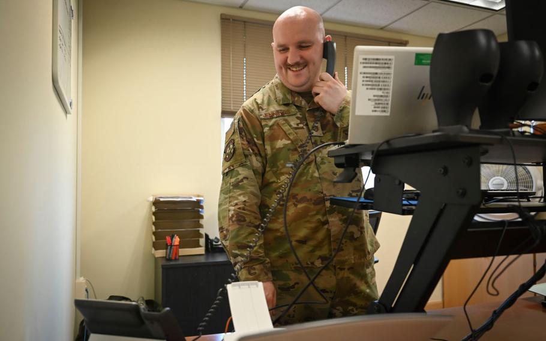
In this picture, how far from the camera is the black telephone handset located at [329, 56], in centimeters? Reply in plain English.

The black telephone handset located at [329, 56] has a depth from the camera of 187.0 cm.

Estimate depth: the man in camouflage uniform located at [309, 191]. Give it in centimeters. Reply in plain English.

The man in camouflage uniform located at [309, 191] has a depth from the camera of 177.6 cm.

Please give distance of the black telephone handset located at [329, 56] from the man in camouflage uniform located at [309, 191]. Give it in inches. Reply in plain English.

The distance from the black telephone handset located at [329, 56] to the man in camouflage uniform located at [309, 191] is 16.7 in.

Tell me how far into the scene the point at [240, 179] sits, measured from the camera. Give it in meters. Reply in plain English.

The z-distance from the camera to the point at [240, 179] is 1.726 m.

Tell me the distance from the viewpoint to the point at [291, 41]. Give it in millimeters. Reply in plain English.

The point at [291, 41] sits 1789 mm from the camera.

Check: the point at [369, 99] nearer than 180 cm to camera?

yes

